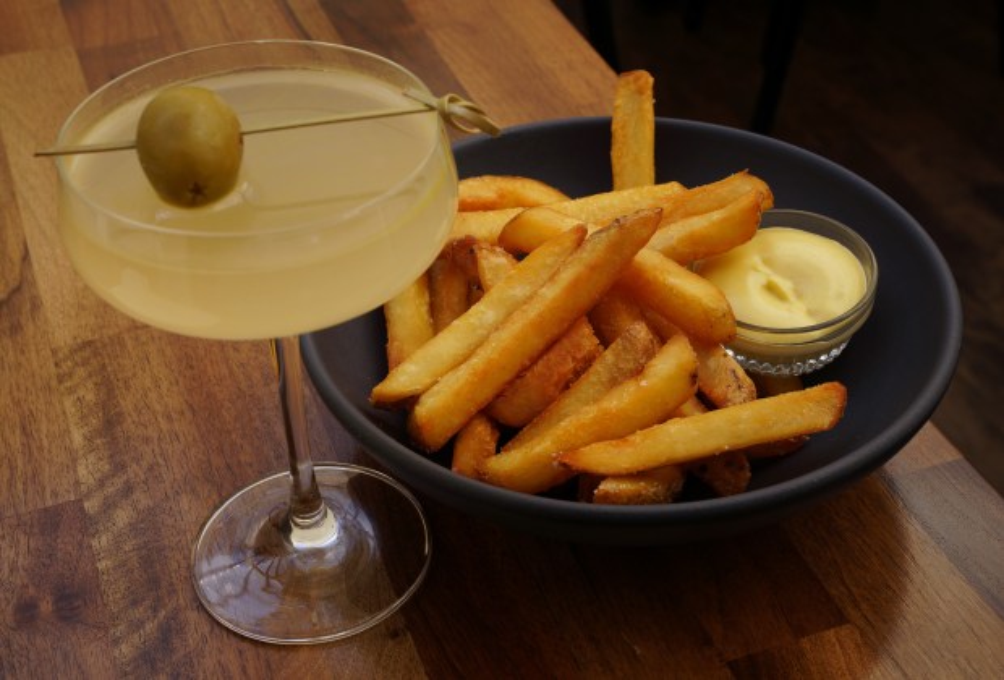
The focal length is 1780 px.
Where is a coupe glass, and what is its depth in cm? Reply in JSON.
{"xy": [276, 289], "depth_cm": 42.5}
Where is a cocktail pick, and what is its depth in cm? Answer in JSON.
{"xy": [426, 102], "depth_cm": 46.3}
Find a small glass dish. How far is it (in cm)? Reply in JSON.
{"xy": [815, 335], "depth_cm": 53.5}
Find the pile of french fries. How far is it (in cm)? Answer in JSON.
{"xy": [591, 334], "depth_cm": 50.1}
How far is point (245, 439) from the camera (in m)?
0.540
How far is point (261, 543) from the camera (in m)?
0.510
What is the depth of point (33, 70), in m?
0.712
